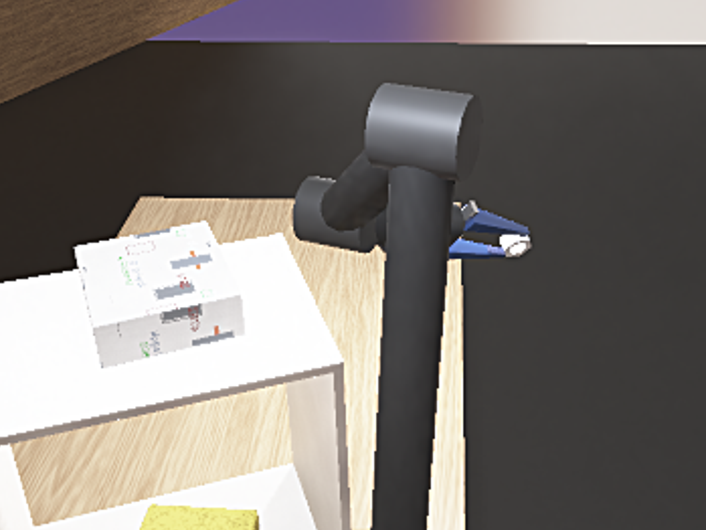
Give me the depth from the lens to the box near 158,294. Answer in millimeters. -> 672 millimetres
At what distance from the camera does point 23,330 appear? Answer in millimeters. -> 704 millimetres
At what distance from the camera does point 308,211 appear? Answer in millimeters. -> 951 millimetres
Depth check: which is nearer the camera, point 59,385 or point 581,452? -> point 59,385
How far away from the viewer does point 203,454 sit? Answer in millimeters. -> 1352 millimetres
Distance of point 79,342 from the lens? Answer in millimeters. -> 689 millimetres
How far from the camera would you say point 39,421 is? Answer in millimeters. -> 618 millimetres
